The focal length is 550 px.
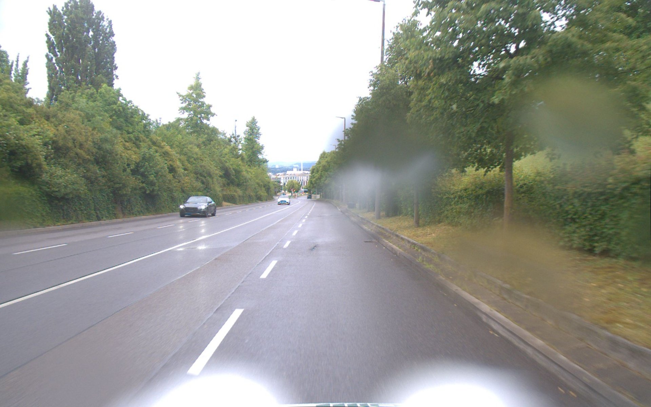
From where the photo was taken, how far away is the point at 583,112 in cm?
970

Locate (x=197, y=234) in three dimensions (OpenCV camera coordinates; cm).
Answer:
(-517, 127, 2125)

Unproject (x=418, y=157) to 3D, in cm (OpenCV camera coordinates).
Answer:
(332, -152, 2064)

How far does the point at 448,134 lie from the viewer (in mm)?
11377

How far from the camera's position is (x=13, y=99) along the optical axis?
77.0ft

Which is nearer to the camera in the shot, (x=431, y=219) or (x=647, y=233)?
(x=647, y=233)

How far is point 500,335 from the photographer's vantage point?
20.6ft

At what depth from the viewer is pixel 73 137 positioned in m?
25.7

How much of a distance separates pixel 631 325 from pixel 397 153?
49.2ft

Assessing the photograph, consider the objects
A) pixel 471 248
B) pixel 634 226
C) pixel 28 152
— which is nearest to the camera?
pixel 634 226

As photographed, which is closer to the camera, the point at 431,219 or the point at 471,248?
the point at 471,248

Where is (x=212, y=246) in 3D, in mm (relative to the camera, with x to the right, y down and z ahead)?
(-3674, 1375, 16928)

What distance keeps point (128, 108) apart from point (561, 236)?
121ft

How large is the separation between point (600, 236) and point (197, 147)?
176 ft

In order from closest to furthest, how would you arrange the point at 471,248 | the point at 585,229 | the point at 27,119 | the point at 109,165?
the point at 585,229 → the point at 471,248 → the point at 27,119 → the point at 109,165

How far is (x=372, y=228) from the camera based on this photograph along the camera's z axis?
24.7 meters

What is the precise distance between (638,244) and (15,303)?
8.51 m

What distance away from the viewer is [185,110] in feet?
223

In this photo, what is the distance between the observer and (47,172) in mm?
22911

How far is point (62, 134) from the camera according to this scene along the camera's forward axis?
23.8 meters

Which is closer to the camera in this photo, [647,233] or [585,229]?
[647,233]

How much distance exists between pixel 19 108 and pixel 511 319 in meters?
24.4

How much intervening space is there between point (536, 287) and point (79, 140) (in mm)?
22828
